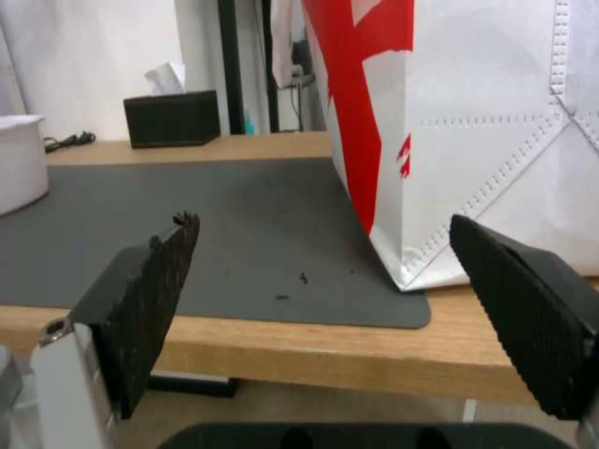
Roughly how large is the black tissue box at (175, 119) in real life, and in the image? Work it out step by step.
Actual span ≈ 22.9 cm
Edge pixels: (127, 124), (218, 116)
Apparent span = √((218 - 127)² + (124 - 116)²) = 91 px
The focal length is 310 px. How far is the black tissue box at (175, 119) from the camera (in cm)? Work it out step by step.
Depth = focal length × actual span / apparent span = 310 × 22.9 / 91 = 78.0 cm
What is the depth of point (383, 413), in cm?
112.0
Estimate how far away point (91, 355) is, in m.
0.072
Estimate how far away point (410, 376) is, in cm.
20.0
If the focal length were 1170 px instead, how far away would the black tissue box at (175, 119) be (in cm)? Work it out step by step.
Depth = focal length × actual span / apparent span = 1170 × 22.9 / 91 = 294.4 cm
